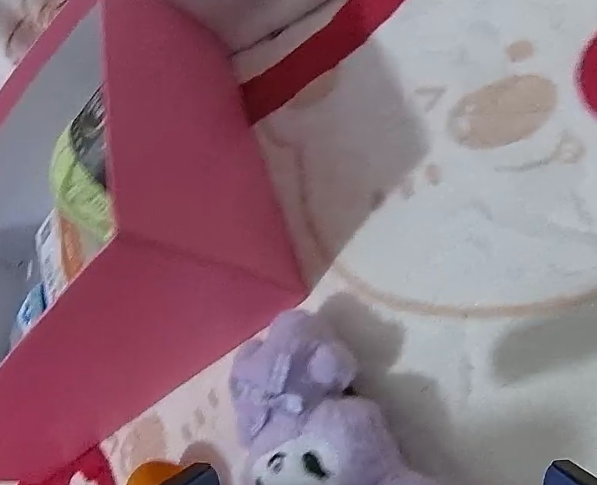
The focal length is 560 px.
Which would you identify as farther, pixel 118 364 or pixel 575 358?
pixel 118 364

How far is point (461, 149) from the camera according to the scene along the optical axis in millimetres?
236

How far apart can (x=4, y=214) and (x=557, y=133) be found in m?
0.406

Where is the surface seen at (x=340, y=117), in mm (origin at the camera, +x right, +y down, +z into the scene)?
(20, -64, 286)

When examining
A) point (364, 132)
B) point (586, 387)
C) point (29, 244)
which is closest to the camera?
point (586, 387)

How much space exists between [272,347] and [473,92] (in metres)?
0.141

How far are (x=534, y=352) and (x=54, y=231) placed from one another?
327mm

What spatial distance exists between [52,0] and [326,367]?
0.298 meters

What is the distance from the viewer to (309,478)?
19.2 cm

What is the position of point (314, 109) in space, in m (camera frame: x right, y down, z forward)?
(0.007, -0.071, 0.299)

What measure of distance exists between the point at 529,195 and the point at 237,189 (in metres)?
0.132

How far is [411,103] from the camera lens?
0.855ft

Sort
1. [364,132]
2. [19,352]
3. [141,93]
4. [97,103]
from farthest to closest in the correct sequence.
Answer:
[97,103], [364,132], [141,93], [19,352]

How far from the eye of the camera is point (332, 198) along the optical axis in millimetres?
273

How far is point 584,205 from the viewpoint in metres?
0.192

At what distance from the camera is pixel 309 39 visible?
0.323 m

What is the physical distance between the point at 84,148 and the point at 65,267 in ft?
0.303

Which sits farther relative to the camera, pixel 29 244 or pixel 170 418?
pixel 29 244

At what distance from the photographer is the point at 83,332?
0.227 m

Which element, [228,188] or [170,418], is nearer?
[228,188]

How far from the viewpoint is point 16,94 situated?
1.129 ft

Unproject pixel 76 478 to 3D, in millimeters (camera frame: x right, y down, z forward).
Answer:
(-159, 154, 350)

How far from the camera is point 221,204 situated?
0.249 meters
